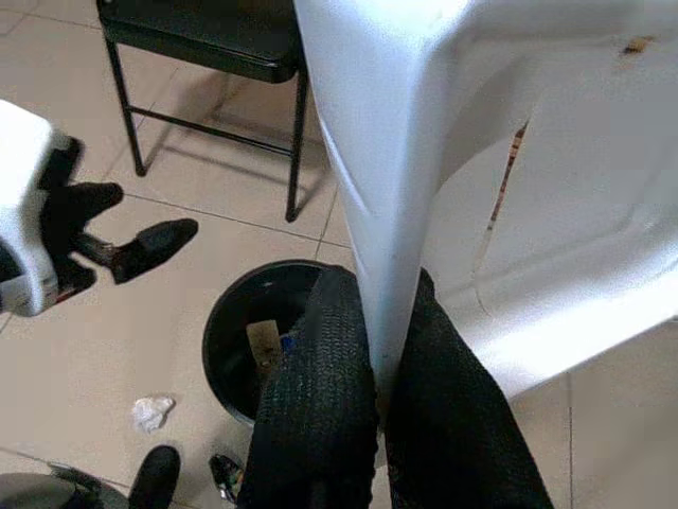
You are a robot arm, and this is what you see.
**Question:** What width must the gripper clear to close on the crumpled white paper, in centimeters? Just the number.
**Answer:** 6

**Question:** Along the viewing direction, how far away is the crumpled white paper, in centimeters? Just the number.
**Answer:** 76

